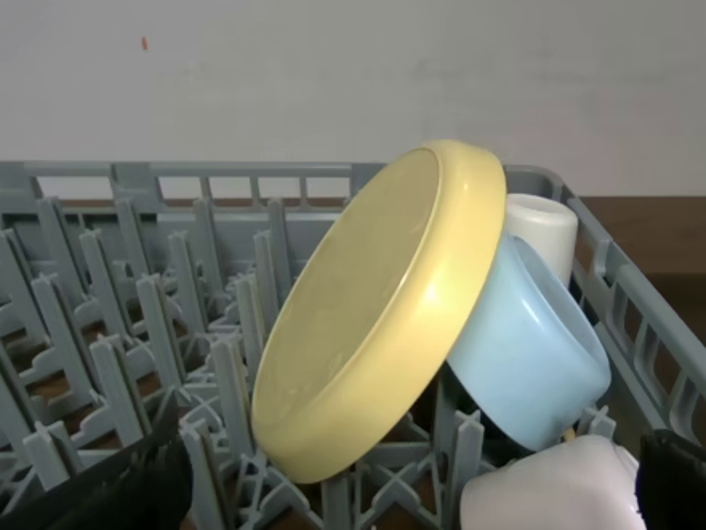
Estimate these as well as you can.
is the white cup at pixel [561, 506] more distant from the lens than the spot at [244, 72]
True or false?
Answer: false
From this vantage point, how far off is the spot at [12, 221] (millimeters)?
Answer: 455 millimeters
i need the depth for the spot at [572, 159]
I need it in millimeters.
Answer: 597 millimeters
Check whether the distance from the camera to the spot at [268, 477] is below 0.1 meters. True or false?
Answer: false
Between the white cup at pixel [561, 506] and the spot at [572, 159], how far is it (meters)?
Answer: 0.531 meters
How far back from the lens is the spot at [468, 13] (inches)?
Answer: 20.7 inches
